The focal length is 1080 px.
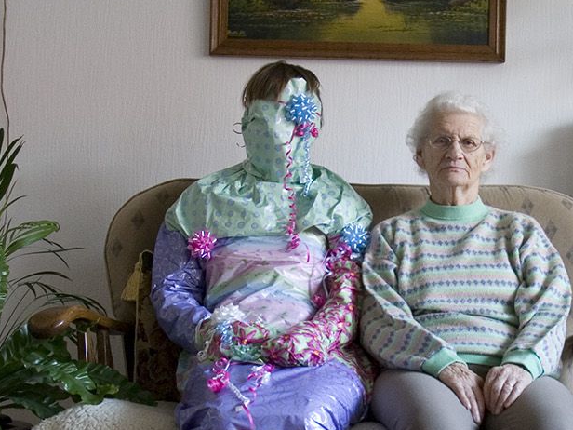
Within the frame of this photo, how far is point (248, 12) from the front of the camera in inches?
124

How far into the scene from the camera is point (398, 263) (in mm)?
2489

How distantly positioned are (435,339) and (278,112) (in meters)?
0.66

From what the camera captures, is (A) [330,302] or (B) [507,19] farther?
(B) [507,19]

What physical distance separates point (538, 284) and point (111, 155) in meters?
1.37

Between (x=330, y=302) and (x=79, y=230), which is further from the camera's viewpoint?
(x=79, y=230)

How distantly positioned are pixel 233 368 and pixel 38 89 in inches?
52.2

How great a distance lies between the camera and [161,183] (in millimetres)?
2976

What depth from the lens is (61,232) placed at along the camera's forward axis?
10.6 feet

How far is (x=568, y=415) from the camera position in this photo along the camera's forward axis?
2.11 m

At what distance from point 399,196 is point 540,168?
0.55m

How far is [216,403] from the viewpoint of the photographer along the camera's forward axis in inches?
83.4

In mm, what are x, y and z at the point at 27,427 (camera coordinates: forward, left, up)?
(2735, 636, -528)

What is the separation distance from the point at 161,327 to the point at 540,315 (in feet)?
2.90

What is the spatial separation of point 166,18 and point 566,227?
130 cm

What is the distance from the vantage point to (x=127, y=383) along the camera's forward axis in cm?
252

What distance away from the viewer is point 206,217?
8.50 ft

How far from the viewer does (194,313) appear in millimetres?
2432

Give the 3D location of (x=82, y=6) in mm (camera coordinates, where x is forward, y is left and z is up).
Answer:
(3219, 574, 591)

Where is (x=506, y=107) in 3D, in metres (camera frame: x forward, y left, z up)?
(3.11, -0.64, 0.31)

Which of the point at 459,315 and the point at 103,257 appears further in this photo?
the point at 103,257
